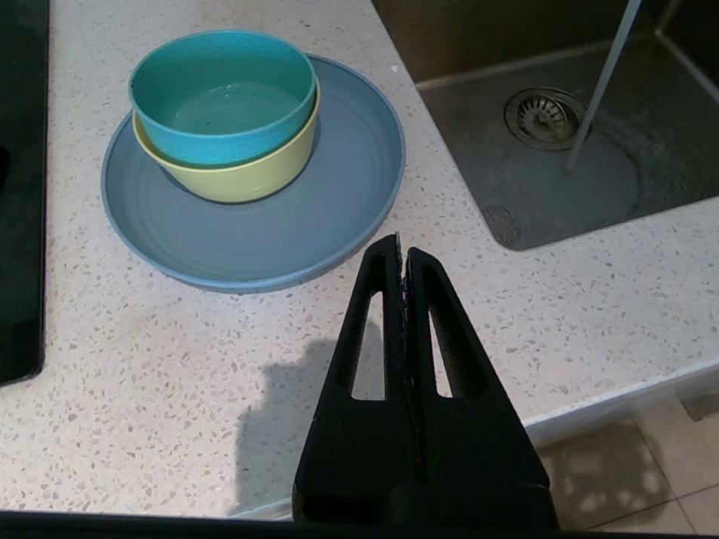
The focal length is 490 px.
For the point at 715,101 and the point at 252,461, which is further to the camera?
the point at 715,101

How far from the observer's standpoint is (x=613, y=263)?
309mm

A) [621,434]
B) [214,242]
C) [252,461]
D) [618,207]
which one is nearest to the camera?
[252,461]

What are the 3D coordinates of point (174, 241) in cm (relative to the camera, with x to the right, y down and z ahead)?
(-11.6, -1.8, 30.1)

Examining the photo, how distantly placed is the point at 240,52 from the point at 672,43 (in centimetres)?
69.6

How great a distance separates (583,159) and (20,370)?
2.098 ft

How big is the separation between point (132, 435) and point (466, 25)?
623 millimetres

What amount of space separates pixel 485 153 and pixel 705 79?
34.6cm

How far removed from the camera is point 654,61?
28.30 inches

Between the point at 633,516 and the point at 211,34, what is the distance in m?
1.144

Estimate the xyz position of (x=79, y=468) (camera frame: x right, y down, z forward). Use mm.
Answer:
(-144, 102, 244)

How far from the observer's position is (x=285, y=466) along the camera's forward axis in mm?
246

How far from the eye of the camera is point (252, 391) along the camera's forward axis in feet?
0.869

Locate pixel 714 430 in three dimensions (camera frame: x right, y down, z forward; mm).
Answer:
(784, 355, 1075)

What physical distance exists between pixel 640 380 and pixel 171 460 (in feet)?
0.849

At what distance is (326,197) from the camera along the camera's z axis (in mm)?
320

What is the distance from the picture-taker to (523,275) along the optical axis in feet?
0.998

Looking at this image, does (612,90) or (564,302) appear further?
(612,90)

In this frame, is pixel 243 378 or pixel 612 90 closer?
pixel 243 378

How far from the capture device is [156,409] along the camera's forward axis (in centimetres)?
25.9

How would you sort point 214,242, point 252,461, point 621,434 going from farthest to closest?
point 621,434 → point 214,242 → point 252,461

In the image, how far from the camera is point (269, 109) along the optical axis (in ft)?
1.107

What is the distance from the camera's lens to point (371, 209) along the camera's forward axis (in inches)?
12.16
